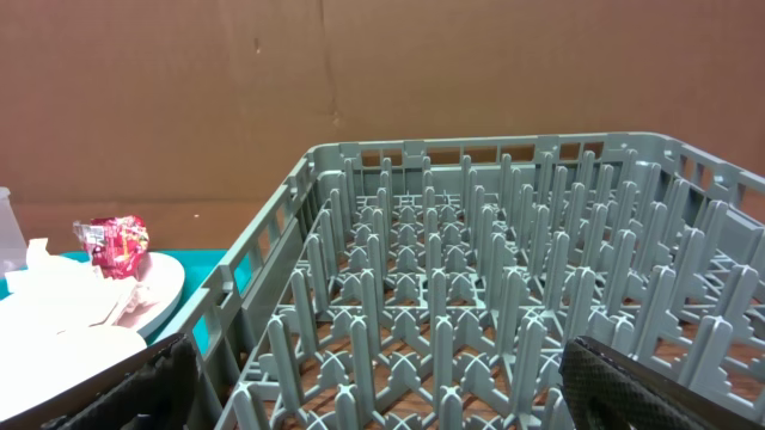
For the fingertips to be even with the grey dish rack at (445,252), the arm must advance 32.8 cm.
The lateral move that lines the hand up with the grey dish rack at (445,252) is 7.6 cm right.
